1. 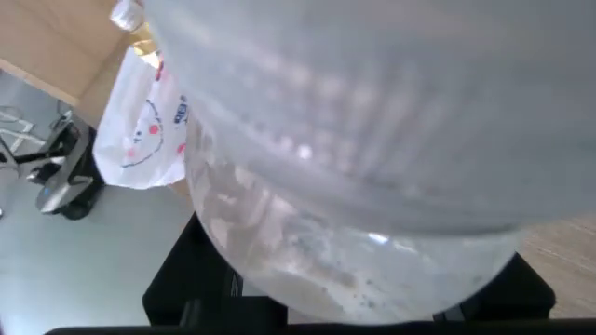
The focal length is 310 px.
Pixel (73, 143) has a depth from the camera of 5.6 ft.
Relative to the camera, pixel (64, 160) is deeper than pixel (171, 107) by 4.1 ft.
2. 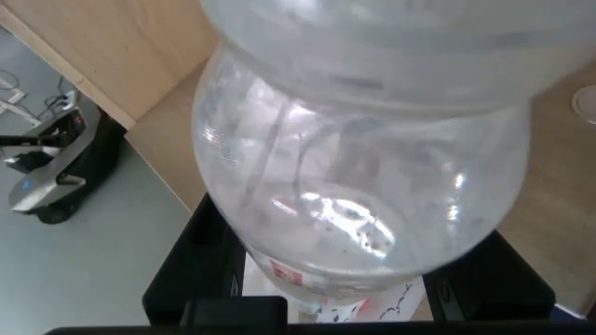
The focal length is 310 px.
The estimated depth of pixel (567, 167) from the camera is 1.0 ft.
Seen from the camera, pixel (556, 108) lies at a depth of 1.2 ft.
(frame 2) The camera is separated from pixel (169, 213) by 4.4 ft.
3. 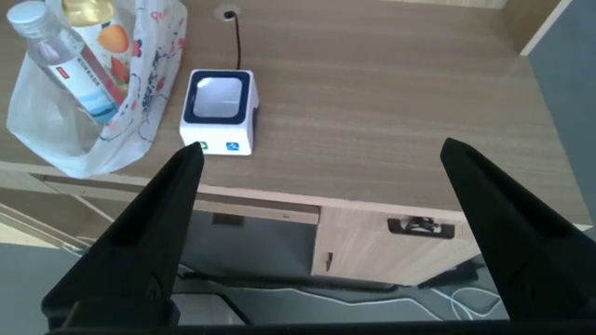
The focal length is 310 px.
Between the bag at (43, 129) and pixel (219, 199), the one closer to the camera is the bag at (43, 129).
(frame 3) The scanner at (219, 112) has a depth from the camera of 1.4 ft.
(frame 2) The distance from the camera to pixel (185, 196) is 1.4 ft.
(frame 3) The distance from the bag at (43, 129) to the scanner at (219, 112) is 0.7 ft.
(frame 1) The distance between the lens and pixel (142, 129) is 1.4 ft.
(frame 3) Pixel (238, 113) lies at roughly 1.4 ft from the camera.
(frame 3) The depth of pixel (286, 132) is 1.5 ft.
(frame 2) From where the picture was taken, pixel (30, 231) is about 4.7 ft away.
